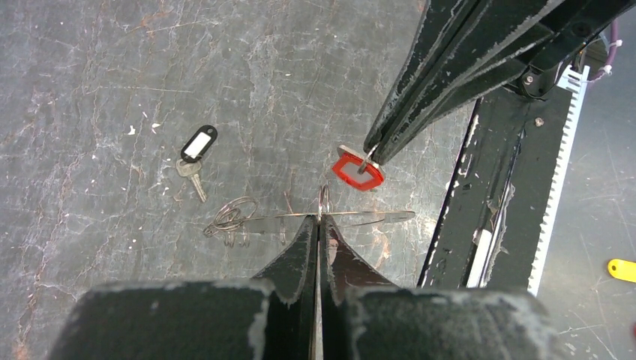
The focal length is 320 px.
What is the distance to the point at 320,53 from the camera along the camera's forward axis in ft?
1.288

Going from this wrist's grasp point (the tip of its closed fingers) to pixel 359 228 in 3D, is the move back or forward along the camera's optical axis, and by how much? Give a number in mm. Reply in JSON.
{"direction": "forward", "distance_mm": 205}

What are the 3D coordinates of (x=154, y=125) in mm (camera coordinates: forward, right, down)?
(353, -184, -61)

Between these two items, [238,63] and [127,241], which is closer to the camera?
[127,241]

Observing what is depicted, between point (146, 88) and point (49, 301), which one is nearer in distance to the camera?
point (49, 301)

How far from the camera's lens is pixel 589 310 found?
1.180ft

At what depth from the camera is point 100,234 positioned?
1.067ft

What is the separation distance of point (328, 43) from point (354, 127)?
0.368 ft

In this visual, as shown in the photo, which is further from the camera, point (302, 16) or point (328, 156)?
point (302, 16)

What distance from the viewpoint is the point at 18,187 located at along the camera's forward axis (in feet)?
1.070

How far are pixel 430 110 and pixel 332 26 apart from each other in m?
0.333

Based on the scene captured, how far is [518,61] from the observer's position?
5.47 inches

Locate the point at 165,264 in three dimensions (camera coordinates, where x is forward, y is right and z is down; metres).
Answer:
(0.326, -0.159, 0.084)

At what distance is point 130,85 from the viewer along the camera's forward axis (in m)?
0.360

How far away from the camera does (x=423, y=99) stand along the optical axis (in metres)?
0.114

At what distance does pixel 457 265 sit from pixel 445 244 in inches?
0.98

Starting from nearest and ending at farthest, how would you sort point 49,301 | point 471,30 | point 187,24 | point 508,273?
1. point 471,30
2. point 49,301
3. point 508,273
4. point 187,24

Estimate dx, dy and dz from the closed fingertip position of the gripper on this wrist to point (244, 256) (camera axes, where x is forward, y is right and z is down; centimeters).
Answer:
(18.6, -8.0, 5.9)

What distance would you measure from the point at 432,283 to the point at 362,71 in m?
0.257

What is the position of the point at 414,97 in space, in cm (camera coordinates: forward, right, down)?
(11.5, 3.2, -3.0)

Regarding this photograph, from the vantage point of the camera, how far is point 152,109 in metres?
0.357

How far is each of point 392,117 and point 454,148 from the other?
29.3cm

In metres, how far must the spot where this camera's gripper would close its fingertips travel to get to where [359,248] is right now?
0.212

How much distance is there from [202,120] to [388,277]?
0.267 m

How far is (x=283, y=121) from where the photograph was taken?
0.370 meters

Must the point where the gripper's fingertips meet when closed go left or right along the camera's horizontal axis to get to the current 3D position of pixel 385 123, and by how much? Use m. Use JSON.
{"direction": "right", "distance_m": 0.026}

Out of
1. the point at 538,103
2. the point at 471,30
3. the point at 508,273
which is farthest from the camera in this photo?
the point at 538,103
